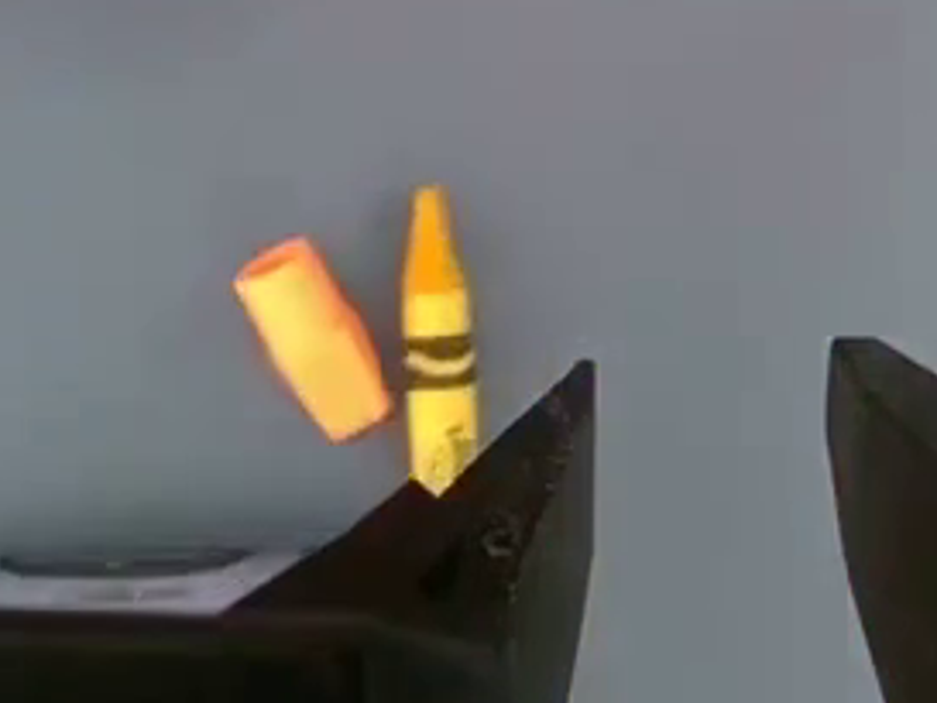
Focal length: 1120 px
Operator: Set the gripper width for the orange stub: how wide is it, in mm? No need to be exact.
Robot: 12 mm
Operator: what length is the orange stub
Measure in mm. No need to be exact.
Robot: 26 mm
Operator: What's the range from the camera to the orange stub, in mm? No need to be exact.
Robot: 135 mm
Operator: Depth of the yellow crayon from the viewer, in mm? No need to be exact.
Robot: 142 mm
